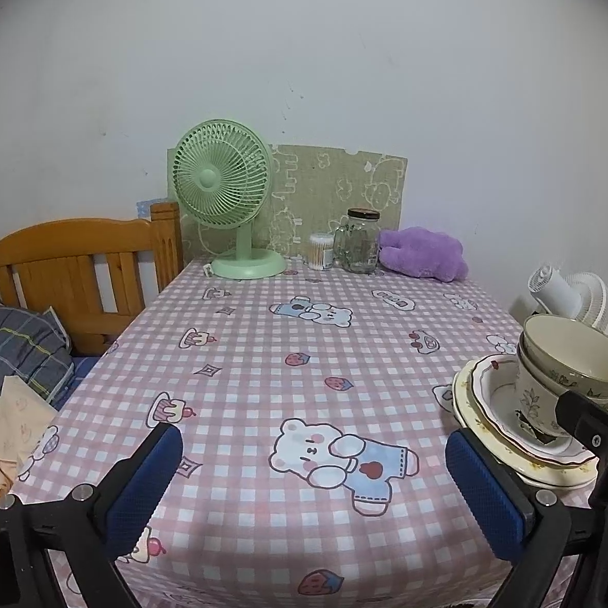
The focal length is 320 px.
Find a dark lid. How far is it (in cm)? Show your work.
Location: (359, 212)
Opposite edges: (347, 210), (380, 216)
Size in pixels = √((380 - 347)² + (216 - 210)²) = 34 px
Real size ≈ 7.2 cm
Distance = focal length · real size / size in pixels = 320 · 7.2 / 34 = 67.8 cm
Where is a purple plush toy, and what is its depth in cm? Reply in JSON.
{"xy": [413, 252], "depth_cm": 69.8}
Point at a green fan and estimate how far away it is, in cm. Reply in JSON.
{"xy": [221, 166], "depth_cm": 47.9}
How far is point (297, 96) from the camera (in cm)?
59.0
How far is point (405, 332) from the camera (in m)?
0.48
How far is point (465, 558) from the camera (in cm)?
17.9
